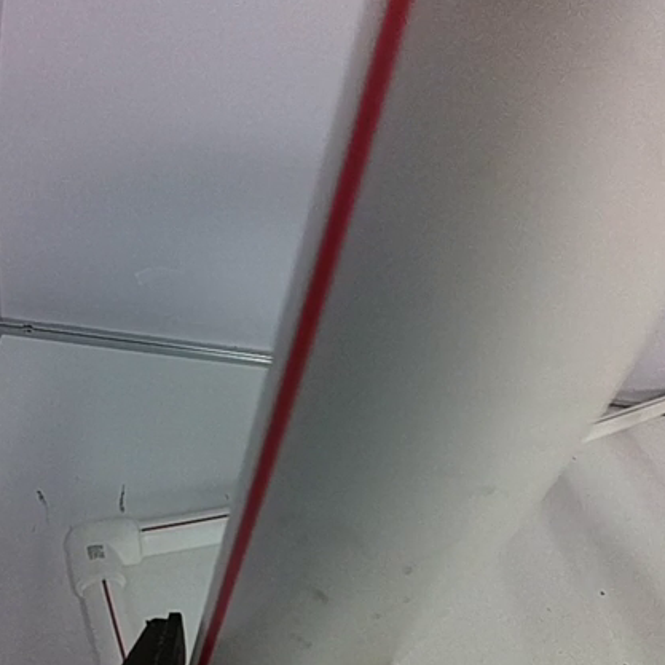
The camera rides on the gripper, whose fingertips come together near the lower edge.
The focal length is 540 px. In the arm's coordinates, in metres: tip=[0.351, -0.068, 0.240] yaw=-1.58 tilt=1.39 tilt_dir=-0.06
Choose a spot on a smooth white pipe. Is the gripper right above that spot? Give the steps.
Smooth white pipe: at (544, 161)
Going straight down, the gripper lands: below the picture
Gap right in the picture ≈ -0.001 m
Gap up in the picture ≈ -0.009 m, ignoring height (the point only appears above the landing spot because of the viewpoint)
Picture right, in the arm's axes = (cos(yaw), sin(yaw)) = (cos(-1.58), sin(-1.58)) = (-0.009, -1.000)
Picture up, in the arm's axes = (-sin(yaw), cos(yaw)) = (1.000, -0.009)
Move = gap right × picture right + gap up × picture up = -0.001 × (-0.009, -1.000) + (-0.009) × (1.000, -0.009) = (-0.009, 0.001) m
Goal = tip + move = (0.351, -0.068) + (-0.009, 0.001) = (0.342, -0.067) m
Distance to move = √((-0.009)² + 0.001²) = 0.009 m
Lined up (within 0.02 m)? 0.009 < 0.02, so yes
